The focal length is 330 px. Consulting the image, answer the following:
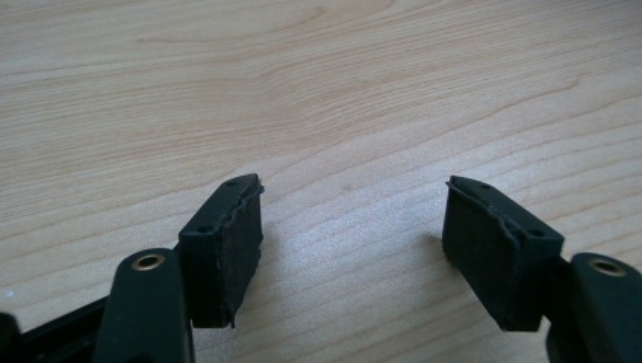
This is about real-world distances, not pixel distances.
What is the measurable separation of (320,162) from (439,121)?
53 mm

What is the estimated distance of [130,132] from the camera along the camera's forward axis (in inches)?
5.22

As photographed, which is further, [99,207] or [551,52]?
[551,52]

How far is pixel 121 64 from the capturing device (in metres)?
0.156

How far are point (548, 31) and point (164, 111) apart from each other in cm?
19.4

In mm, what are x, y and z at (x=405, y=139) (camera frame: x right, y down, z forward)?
(33, -17, 130)

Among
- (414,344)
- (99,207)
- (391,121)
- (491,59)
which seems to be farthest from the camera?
(491,59)

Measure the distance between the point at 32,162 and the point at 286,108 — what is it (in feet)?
0.328

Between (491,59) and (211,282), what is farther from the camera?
(491,59)

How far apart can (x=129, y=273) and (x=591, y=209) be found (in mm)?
139

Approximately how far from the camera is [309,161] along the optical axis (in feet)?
0.408

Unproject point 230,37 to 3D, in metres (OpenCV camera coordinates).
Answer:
(-0.046, -0.075, 0.168)

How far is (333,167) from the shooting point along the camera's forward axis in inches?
4.84

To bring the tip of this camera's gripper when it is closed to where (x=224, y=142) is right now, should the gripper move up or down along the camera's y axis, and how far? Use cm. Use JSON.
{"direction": "up", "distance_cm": 2.3}

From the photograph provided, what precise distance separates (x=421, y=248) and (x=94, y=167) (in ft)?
0.401

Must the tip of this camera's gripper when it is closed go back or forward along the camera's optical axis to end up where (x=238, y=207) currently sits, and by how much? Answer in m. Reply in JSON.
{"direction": "back", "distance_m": 0.035}

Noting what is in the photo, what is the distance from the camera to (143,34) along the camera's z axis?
0.556ft

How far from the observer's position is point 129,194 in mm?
117

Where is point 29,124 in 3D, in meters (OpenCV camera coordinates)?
(-0.121, -0.024, 0.135)

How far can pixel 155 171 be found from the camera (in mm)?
122

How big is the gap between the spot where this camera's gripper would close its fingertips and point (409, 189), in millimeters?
23

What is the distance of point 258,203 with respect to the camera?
0.300ft

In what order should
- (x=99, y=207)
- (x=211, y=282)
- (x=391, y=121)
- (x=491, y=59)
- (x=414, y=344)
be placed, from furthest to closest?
1. (x=491, y=59)
2. (x=391, y=121)
3. (x=99, y=207)
4. (x=414, y=344)
5. (x=211, y=282)

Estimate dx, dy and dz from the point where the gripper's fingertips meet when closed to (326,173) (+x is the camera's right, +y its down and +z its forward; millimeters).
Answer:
(-8, -11, 8)

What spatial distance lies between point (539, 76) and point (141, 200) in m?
0.177

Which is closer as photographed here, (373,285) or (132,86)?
(373,285)

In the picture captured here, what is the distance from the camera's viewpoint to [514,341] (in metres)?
0.089
